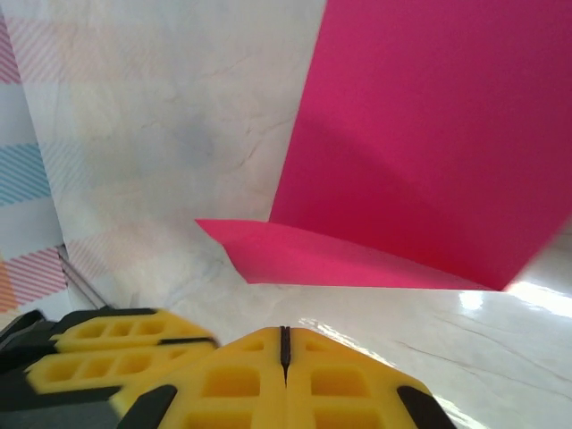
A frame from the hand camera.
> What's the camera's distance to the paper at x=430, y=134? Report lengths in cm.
Roughly 10.9 centimeters.
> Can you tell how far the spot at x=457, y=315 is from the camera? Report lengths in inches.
Roughly 4.7 inches.
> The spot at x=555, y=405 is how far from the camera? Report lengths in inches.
Roughly 4.2 inches.
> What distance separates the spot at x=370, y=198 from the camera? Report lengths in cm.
Roughly 13.1 centimeters.
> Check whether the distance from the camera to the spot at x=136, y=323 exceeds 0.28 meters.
No.
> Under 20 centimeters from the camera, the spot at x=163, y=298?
No.
